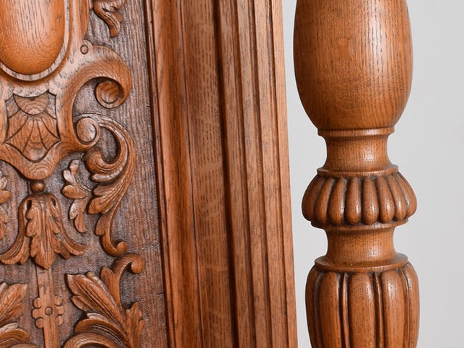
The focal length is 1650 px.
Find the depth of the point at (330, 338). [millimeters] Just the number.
1224

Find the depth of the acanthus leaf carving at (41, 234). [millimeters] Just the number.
1293

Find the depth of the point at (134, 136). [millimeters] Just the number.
1318

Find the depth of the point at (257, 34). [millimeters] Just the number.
1337

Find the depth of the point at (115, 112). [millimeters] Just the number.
1307

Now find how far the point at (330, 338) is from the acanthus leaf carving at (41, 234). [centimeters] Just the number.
24.6

